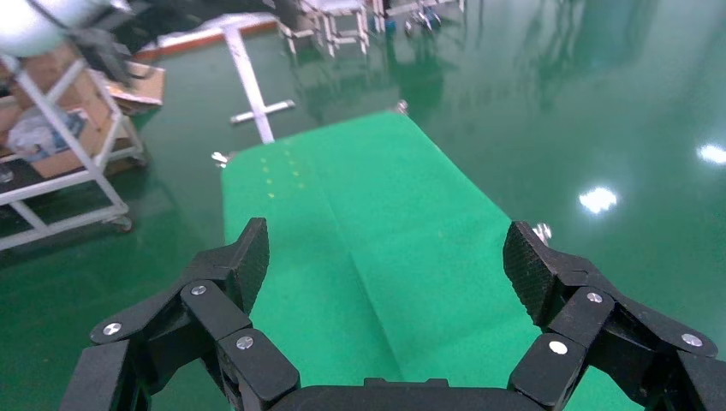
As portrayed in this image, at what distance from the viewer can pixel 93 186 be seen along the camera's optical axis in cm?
215.9

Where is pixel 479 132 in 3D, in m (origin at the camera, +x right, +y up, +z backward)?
(0.710, 0.481, -2.315)

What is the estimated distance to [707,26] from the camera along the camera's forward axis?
2.723m

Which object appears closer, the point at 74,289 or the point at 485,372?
the point at 485,372

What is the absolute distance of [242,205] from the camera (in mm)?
969

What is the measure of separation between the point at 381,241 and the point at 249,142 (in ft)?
6.067

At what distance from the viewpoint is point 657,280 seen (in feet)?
4.630

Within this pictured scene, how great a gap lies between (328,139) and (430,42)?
111.25 inches

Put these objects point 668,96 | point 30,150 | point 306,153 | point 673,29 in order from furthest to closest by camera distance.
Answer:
point 673,29 → point 668,96 → point 30,150 → point 306,153

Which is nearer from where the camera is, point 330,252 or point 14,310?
point 330,252

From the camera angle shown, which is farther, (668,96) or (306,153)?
(668,96)

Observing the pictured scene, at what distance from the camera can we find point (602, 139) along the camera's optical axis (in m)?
2.062

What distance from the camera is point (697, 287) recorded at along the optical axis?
1.366 m

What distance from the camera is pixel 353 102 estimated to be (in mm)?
2916

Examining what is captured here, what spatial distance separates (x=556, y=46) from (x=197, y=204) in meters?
2.898

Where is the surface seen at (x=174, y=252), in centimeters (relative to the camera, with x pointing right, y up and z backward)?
(-89.7, -19.9, -174.3)

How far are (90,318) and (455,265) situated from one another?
1.598 metres

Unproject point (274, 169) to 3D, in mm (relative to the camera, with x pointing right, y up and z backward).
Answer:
(-260, 113, -1066)

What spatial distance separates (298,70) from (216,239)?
2384mm

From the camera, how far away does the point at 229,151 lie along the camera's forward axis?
7.680 feet

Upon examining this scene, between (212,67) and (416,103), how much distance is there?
7.101ft

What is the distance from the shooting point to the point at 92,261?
180.3 centimetres

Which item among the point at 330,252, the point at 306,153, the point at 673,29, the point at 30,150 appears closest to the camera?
the point at 330,252
